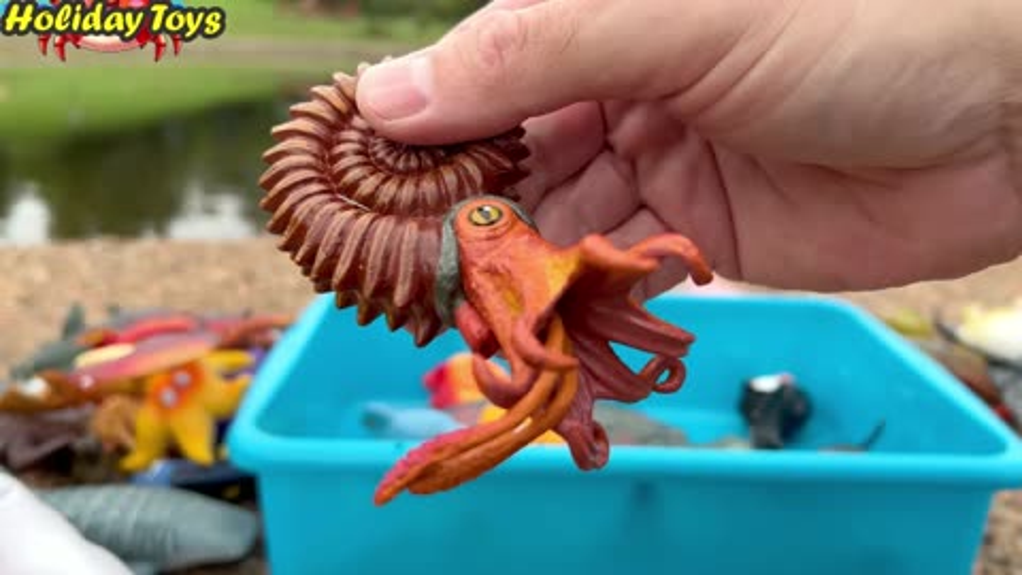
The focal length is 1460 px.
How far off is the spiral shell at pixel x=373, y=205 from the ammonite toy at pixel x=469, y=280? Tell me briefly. Looks like 1.3 inches.
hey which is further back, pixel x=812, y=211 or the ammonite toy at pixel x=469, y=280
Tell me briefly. Pixel x=812, y=211, I'd say.
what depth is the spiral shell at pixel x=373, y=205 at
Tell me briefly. 12.6 inches from the camera.
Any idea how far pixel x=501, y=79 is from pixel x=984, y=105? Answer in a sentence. They're about 4.8 inches apart.
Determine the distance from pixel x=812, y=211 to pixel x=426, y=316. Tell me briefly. Estimated: 6.4 inches.
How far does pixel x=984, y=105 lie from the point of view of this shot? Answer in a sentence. I'd estimate 14.3 inches.
